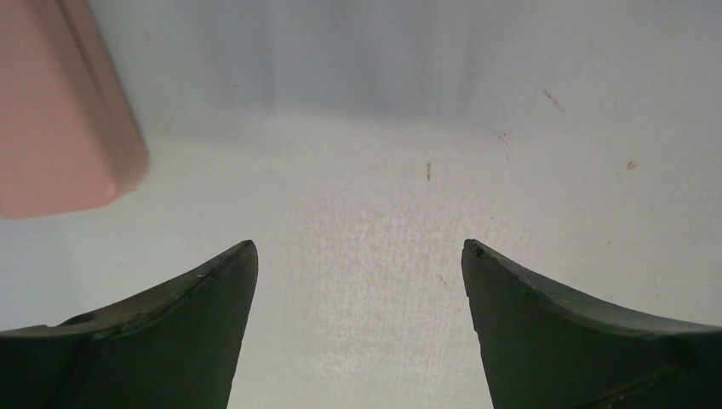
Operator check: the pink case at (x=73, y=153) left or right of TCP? left
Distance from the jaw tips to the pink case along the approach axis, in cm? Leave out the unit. 3.1
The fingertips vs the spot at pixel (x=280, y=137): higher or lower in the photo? lower
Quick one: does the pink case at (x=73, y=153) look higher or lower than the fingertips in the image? higher
